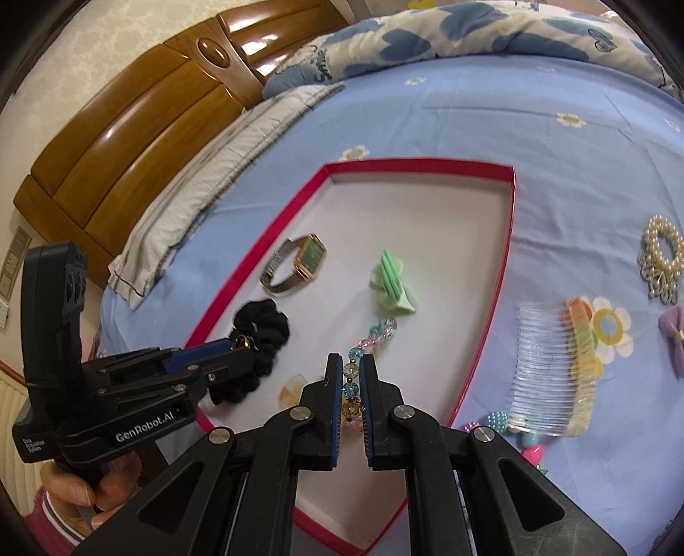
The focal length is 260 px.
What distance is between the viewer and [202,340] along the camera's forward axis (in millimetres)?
214

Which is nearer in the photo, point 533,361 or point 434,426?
point 434,426

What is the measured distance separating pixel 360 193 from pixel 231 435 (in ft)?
0.843

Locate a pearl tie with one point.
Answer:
[663, 261]

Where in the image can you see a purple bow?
(673, 332)

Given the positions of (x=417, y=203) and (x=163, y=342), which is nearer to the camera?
(x=417, y=203)

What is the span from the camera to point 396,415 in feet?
0.246

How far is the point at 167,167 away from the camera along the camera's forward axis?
0.638 metres

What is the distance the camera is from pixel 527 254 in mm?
156

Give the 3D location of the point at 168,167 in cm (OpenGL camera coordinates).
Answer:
(-58.6, 41.5, -64.1)

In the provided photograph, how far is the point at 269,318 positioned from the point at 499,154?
0.277 meters

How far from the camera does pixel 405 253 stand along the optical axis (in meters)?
0.200

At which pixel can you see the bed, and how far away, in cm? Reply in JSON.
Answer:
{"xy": [428, 116], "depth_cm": 30.9}

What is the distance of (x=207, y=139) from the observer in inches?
27.78

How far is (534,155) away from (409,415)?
0.281 m

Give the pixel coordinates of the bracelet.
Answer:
[376, 336]

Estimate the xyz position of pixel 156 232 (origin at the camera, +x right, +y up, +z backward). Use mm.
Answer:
(-368, 118, -400)

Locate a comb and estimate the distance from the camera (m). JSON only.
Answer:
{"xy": [552, 368], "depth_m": 0.111}

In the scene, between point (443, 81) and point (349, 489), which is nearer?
point (349, 489)

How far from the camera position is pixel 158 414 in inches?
3.38

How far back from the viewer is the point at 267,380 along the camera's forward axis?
0.183 meters

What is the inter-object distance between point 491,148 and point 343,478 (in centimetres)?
32.7
